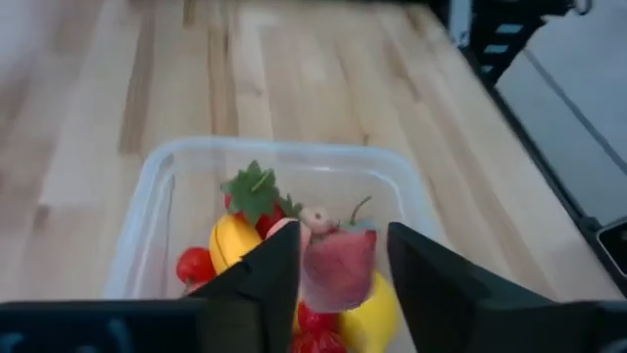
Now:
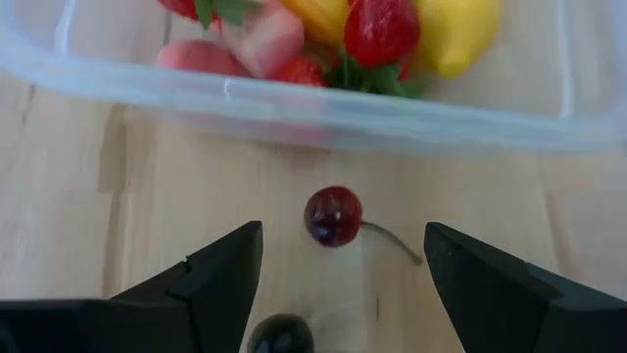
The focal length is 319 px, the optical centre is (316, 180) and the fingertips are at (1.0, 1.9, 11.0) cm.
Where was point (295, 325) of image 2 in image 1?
out of view
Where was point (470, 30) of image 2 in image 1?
[379, 330]
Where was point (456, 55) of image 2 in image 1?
[374, 349]
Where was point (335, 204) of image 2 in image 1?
out of view
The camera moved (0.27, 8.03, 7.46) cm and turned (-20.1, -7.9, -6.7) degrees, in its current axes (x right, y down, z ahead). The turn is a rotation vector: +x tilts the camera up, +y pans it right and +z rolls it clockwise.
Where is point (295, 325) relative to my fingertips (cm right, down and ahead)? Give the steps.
Same point in image 1: out of view, so can't triangulate
Estimated depth ≈ 11.2 cm
Right of the camera = (x - centre x) · depth / focal length = (295 - 316) · 11.2 / 319 = -0.7 cm
Down from the camera = (y - centre y) · depth / focal length = (325 - 180) · 11.2 / 319 = 5.1 cm
Offset = (right, down, depth) - fingertips = (-0.7, 5.1, 11.2) - (1.0, 1.9, 11.0) = (-1.7, 3.2, 0.2) cm
Between the fingers? no
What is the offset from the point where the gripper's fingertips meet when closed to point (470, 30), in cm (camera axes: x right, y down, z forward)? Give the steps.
Same point in image 1: (379, 330)
Lens distortion: small
Corrected for the turn = (379, 330) rotated by (20.1, 7.9, 6.7) degrees = (407, 219)
Parallax in y = 219 - 30 = 189 px
Pixels from centre = 219 - 180 = 39 px
Depth = (focal length · move down - pixels from centre · move ahead) / parallax = (319 · 8.03 - 39 · 7.46) / 189 = (2561.57 - 290.94) / 189 = 2270.63 / 189 = 12.0 cm
Right of the camera = (x - centre x) · depth / focal length = (470 - 316) · 12.0 / 319 = 5.8 cm
Down from the camera = (y - centre y) · depth / focal length = (30 - 180) · 12.0 / 319 = -5.6 cm
Offset = (right, down, depth) - fingertips = (5.8, -5.6, 12.0) - (1.0, 1.9, 11.0) = (4.8, -7.5, 1.0) cm
Between the fingers? no
